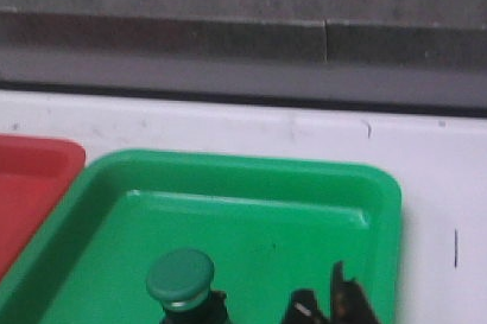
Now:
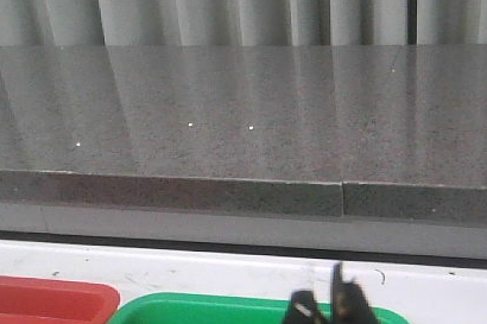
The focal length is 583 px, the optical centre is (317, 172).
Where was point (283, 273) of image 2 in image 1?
[263, 125]
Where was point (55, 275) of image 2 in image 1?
[15, 129]
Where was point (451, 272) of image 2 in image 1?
[442, 123]
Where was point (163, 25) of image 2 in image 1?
out of view
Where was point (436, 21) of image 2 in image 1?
out of view
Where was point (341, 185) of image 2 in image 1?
[324, 26]
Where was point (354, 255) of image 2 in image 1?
[338, 104]
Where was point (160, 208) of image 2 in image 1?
[122, 51]
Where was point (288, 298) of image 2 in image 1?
[267, 151]
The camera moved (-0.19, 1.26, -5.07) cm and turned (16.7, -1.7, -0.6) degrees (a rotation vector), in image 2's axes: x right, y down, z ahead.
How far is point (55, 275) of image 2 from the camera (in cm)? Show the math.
Same point in image 1: (15, 129)
Lens distortion: small
Without the rotation = (15, 129) rotated by (-16.7, 1.7, 0.6) degrees = (30, 297)
Parallax in x = 30 - 55 = -25 px
Pixels from centre = 30 - 317 = -287 px
Depth = (focal length * move right - pixels from centre * move ahead) / parallax = (583 * (-0.19) - (-287) * (-5.07)) / (-25) = (-110.77 - 1455.09) / (-25) = -1565.86 / (-25) = 62.6 cm
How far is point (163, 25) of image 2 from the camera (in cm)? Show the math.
Same point in image 1: out of view, so can't triangulate
Depth by eye: about 118.2 cm
